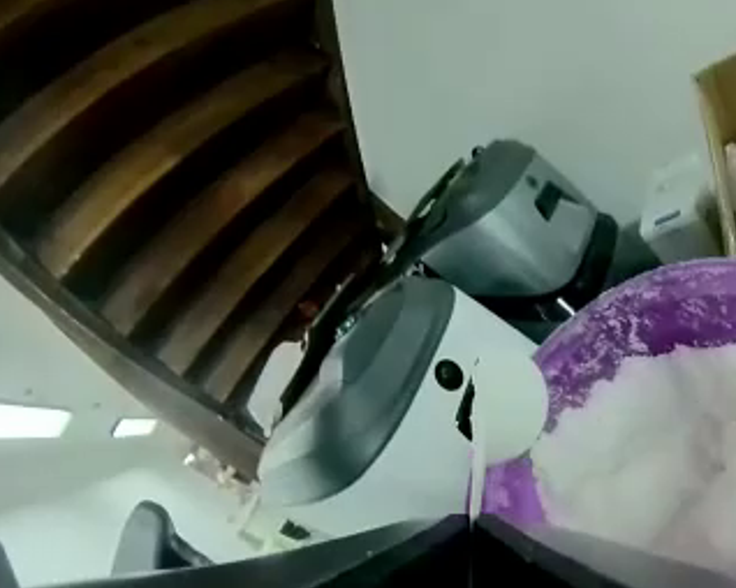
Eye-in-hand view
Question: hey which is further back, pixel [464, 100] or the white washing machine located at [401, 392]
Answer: pixel [464, 100]

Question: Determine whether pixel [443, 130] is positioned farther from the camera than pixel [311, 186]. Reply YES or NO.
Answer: NO

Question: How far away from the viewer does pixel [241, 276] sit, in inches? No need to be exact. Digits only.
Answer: 57

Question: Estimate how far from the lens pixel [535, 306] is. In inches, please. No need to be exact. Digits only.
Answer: 35

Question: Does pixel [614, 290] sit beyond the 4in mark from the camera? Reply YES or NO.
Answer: YES

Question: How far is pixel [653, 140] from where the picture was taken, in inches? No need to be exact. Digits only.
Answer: 34

